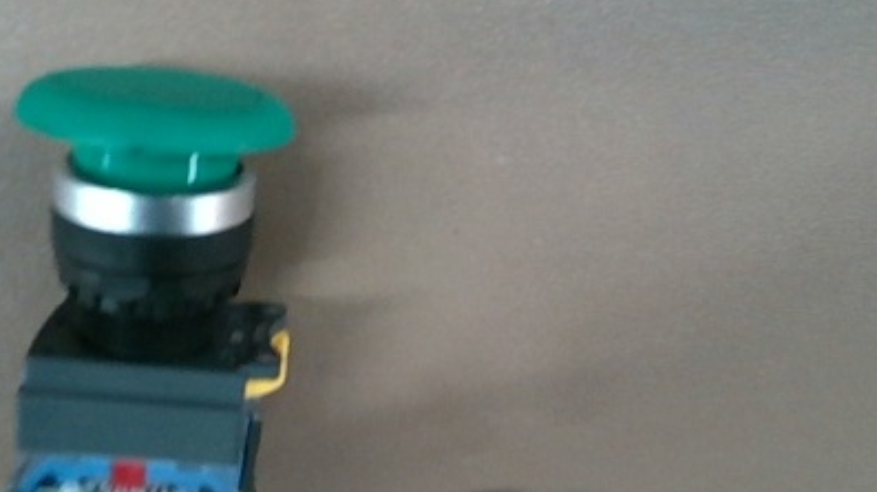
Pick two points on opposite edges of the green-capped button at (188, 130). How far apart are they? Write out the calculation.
Physical size: about 3.7 cm
Opposite edges: (32, 130), (294, 130)
Size in pixels = 294 - 32 = 262 px
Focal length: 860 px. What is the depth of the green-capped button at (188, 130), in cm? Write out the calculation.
Depth = focal length * physical size / size in pixels = 860 * 3.7 / 262 = 12.1 cm
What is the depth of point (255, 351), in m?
0.131
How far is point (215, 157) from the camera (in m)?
0.120
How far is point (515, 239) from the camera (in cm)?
14.8
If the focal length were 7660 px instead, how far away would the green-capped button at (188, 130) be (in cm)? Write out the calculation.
Depth = focal length * physical size / size in pixels = 7660 * 3.7 / 262 = 108.2 cm
